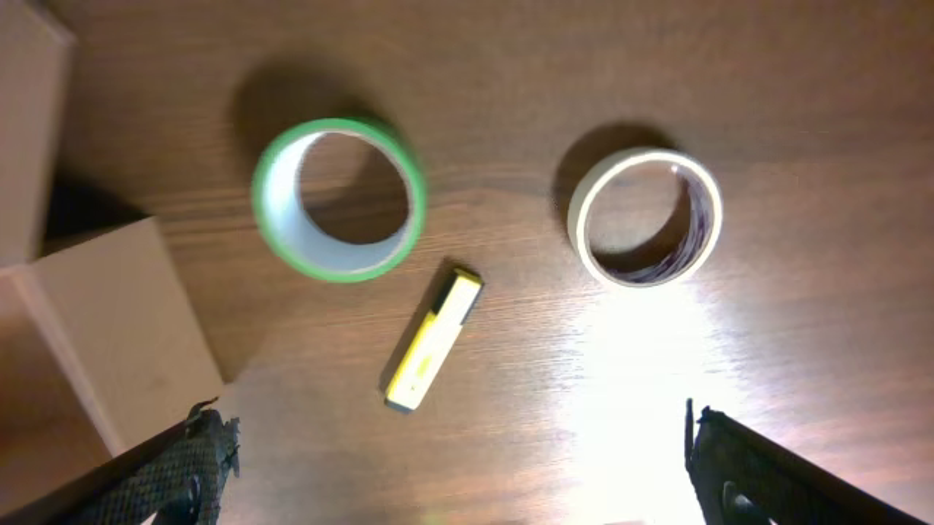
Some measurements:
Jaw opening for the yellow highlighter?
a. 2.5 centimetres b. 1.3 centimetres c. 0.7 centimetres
a

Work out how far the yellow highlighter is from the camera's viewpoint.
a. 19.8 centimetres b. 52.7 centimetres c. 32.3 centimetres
c

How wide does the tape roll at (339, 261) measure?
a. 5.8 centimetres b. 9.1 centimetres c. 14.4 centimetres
b

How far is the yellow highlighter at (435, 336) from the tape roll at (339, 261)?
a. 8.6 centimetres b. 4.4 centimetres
a

